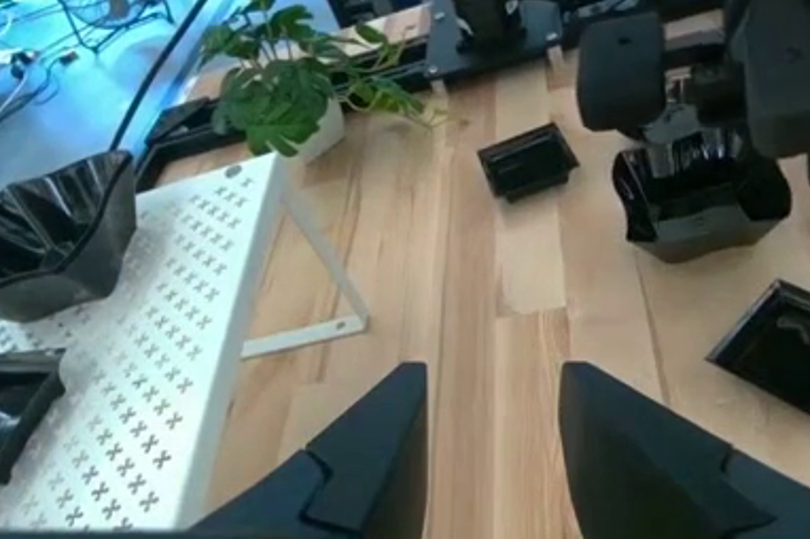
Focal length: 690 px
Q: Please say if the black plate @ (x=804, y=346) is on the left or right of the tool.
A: Right
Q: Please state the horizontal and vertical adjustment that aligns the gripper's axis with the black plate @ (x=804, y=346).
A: 0.168 m to the right, then 0.088 m down
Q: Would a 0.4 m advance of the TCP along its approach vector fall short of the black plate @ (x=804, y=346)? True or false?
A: False
